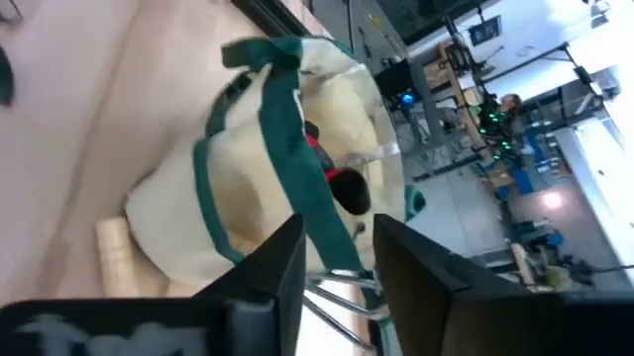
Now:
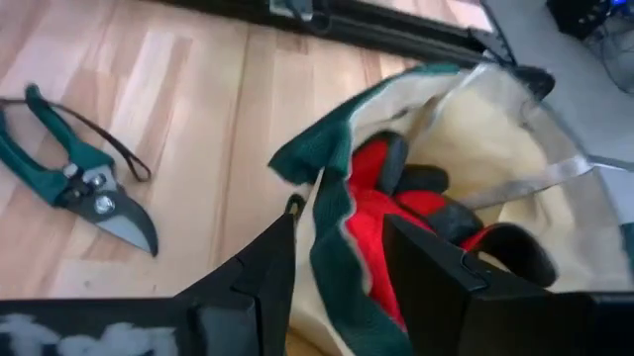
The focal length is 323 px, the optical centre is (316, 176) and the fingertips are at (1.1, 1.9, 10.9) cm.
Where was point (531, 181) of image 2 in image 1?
[365, 154]
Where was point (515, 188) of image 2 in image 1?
[354, 158]
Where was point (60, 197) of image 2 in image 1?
out of view
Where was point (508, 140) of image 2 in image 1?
[359, 126]
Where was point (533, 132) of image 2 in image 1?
[374, 123]
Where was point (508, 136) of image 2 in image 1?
[359, 123]
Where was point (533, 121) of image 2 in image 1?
[377, 116]
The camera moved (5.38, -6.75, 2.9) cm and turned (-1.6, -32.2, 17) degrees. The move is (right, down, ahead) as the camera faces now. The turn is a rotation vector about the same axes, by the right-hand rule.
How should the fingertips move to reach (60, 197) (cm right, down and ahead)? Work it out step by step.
In image 1: out of view, so can't triangulate
Depth ≈ 21.8 cm
Right of the camera = (x - centre x) · depth / focal length = (60 - 316) · 21.8 / 323 = -17.3 cm
Down from the camera = (y - centre y) · depth / focal length = (197 - 176) · 21.8 / 323 = 1.4 cm
From the fingertips = (right, down, depth) - fingertips = (-17.3, 1.4, 21.8) - (1.1, 1.9, 10.9) = (-18.4, -0.5, 10.9) cm
Would closing now pinch that exact spot? no
